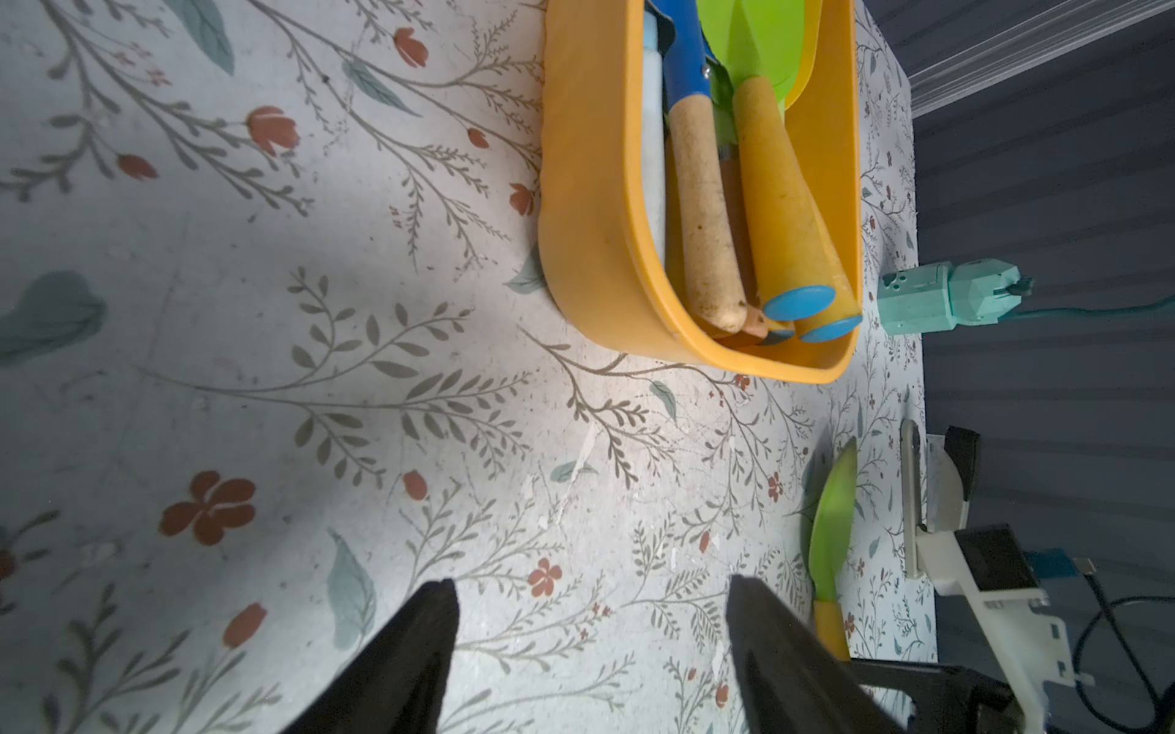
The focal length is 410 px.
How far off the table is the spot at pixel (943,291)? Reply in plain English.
Relative to the table, the height of the spot at pixel (943,291) is 51mm.
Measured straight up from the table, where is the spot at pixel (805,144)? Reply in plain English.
The spot at pixel (805,144) is 51mm above the table.
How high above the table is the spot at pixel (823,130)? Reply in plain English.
The spot at pixel (823,130) is 58mm above the table.
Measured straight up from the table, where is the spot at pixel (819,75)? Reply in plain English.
The spot at pixel (819,75) is 57mm above the table.
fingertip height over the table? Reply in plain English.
The tool tip's height over the table is 58mm.
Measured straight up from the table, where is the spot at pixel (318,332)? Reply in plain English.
Measured up from the table, the spot at pixel (318,332) is at 0mm.
